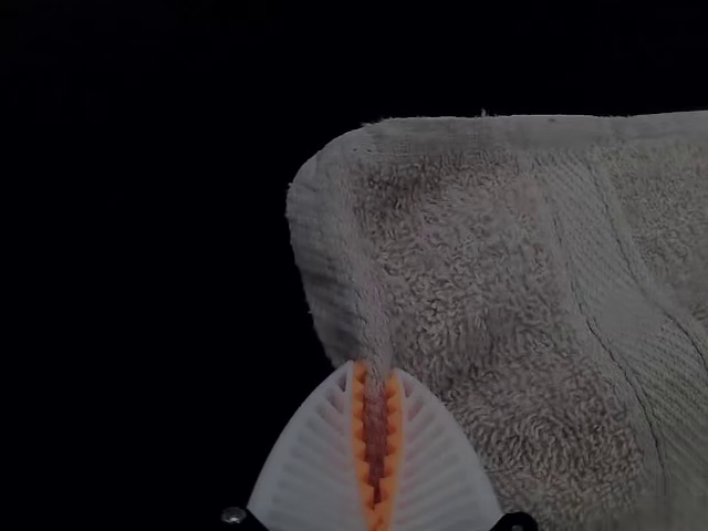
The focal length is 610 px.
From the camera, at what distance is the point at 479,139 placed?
0.721ft

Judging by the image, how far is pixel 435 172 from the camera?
0.214m

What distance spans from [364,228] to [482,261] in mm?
41

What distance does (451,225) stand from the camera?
209mm

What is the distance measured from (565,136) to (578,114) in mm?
16

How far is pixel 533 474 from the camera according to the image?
7.04 inches

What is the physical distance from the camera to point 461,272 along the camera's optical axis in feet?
0.664

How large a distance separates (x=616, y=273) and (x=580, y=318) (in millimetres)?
24

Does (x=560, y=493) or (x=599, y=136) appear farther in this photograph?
(x=599, y=136)

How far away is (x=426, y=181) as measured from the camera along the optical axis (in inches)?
8.37

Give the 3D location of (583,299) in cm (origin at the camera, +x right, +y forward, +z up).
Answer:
(7.0, 20.1, -0.8)

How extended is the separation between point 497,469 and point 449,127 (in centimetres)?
12.2

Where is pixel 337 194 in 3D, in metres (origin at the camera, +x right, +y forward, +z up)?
(-0.014, 0.202, 0.027)

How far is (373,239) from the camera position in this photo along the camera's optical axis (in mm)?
201

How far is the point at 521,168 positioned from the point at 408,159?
0.142ft

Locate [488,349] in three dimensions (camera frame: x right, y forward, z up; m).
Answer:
(0.034, 0.194, -0.023)

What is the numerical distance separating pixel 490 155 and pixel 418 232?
4.3 centimetres

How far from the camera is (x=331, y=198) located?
201 mm

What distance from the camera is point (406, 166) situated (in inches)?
8.35
